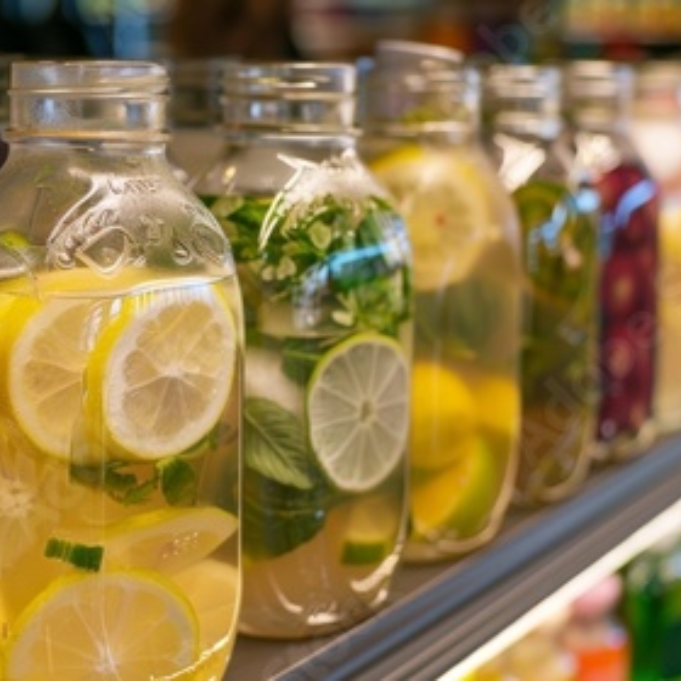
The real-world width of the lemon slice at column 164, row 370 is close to 5.6 cm.
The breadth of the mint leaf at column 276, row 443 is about 2.3 cm.
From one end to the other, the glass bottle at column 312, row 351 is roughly 20.0 cm.
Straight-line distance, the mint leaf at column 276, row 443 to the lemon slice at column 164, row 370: 10.5 cm.
